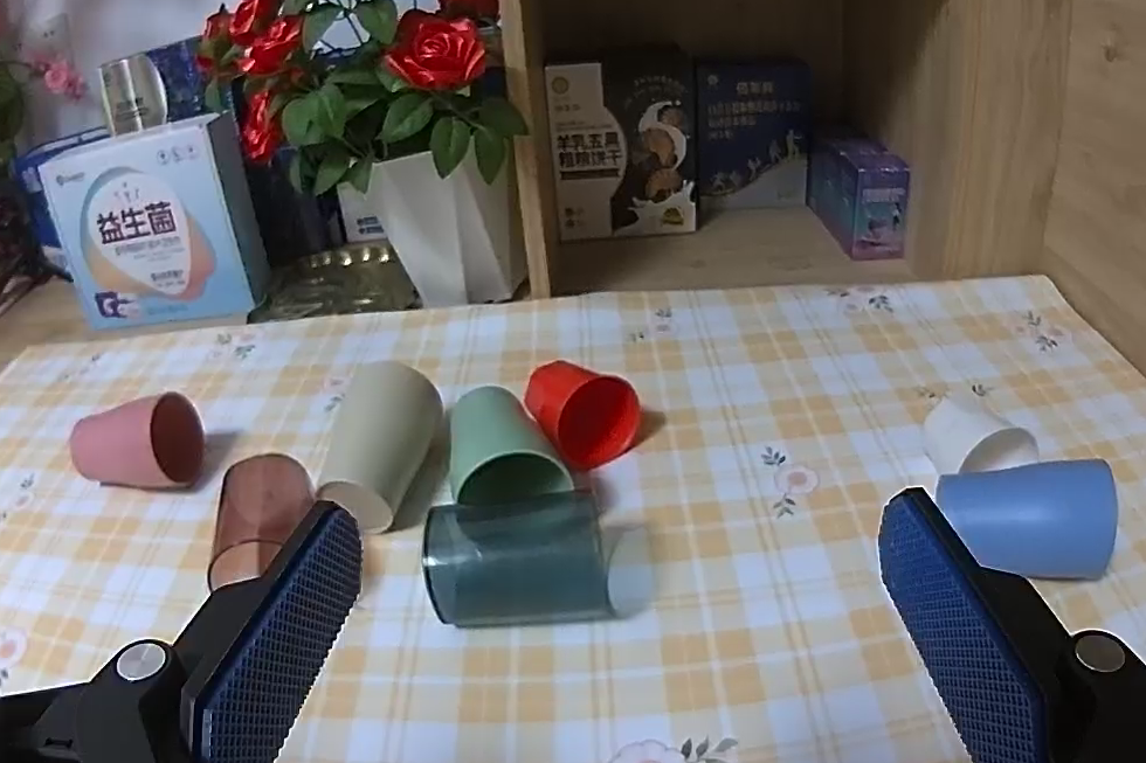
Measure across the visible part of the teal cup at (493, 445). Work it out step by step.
Real size ≈ 5.9 cm
Endpoints: (449, 454), (545, 436)
Apparent size = √((545 - 449)² + (454 - 436)²) = 98 px
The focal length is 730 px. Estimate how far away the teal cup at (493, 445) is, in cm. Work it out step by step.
Distance = focal length · real size / apparent size = 730 · 5.9 / 98 = 43.9 cm
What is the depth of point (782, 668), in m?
0.338
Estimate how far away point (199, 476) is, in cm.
49.2
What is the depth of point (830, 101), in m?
0.952
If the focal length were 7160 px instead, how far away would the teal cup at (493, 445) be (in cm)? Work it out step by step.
Distance = focal length · real size / apparent size = 7160 · 5.9 / 98 = 431.1 cm
